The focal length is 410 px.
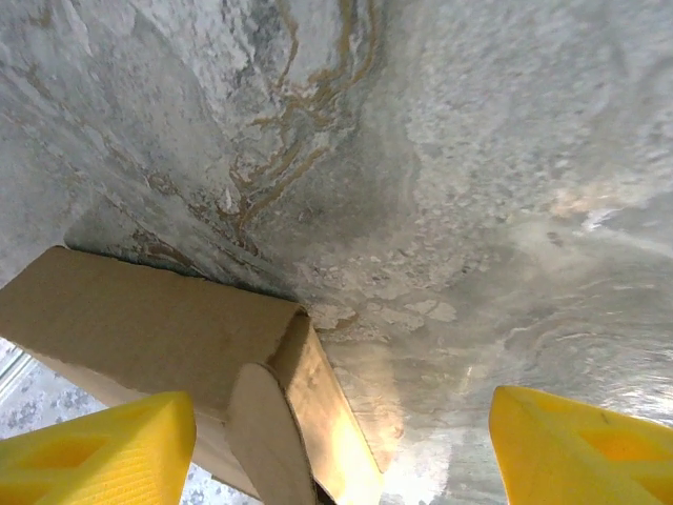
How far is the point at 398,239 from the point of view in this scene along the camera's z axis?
0.12 meters

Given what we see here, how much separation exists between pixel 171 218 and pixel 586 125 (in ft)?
0.45

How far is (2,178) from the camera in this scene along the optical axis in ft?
0.63

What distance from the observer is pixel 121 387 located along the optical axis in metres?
0.16

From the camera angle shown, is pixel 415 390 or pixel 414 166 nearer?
pixel 414 166

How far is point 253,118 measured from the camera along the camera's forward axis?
0.10m

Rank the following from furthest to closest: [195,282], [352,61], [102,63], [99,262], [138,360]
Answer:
[99,262]
[195,282]
[138,360]
[102,63]
[352,61]

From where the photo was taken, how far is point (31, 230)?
233mm

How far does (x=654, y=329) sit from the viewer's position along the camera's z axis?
0.10 m

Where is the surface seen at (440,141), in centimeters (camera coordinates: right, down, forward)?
(2.2, -2.4, 8.6)

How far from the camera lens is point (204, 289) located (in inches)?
7.09

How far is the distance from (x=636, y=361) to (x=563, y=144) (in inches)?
3.02

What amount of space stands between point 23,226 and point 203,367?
16.4cm

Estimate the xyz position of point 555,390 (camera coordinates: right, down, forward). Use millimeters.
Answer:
(77, 49, 144)

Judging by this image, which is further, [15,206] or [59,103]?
[15,206]

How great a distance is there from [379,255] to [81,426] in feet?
0.27

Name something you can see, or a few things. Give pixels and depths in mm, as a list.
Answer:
- paper box [158, 316]: 174 mm

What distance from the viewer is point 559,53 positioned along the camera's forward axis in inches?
2.57
